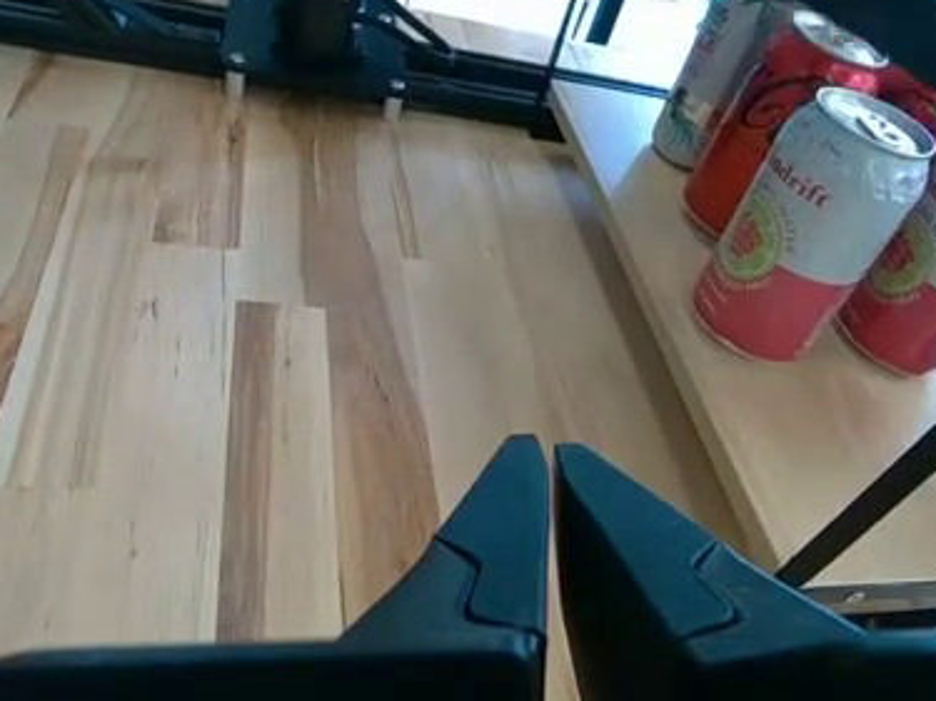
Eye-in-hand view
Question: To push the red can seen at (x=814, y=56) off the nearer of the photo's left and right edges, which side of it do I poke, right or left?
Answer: left

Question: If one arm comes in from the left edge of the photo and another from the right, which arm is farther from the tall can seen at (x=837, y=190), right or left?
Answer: left

